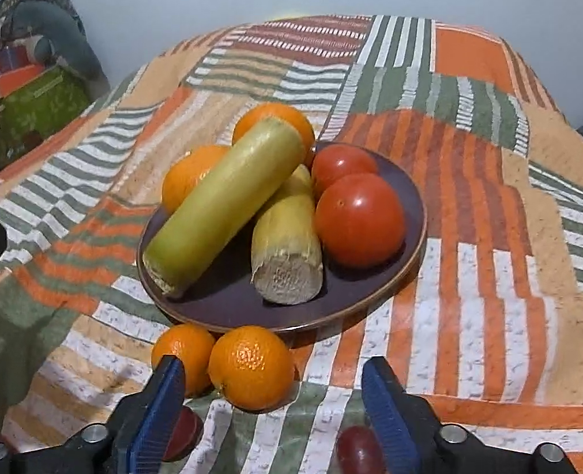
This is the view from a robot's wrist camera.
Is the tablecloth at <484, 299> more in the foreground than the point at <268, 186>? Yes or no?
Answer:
yes
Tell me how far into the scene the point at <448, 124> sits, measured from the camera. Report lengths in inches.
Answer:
The depth is 12.7 inches.
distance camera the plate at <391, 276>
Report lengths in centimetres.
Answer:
The camera is 17.7 centimetres from the plate at <391, 276>.
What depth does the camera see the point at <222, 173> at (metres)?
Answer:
0.188 metres.
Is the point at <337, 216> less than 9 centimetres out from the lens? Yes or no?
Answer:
no
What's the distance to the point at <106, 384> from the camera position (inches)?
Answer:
I'd estimate 6.4 inches.
